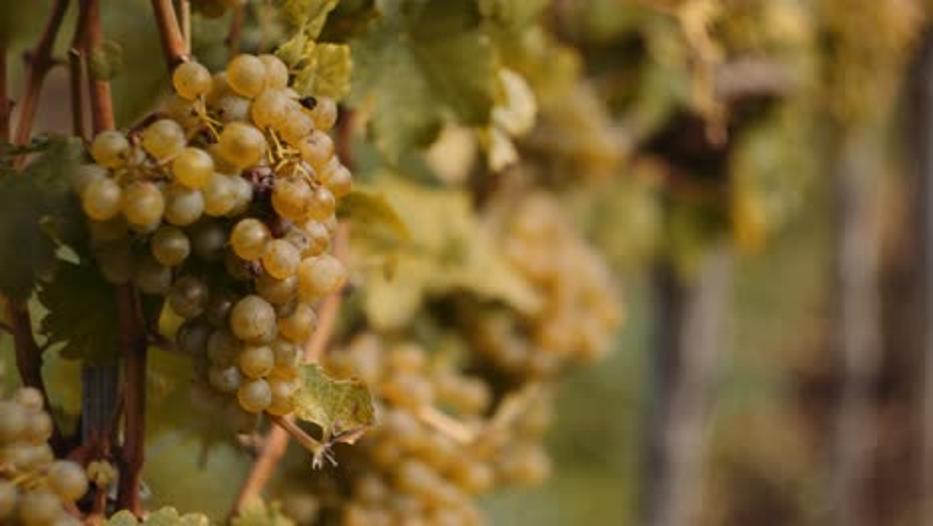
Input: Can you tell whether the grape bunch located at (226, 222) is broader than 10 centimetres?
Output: No.
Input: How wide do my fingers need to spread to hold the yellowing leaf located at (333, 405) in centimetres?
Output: About 2.7 centimetres.
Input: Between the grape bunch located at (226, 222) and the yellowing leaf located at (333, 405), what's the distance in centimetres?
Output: About 7.5 centimetres.
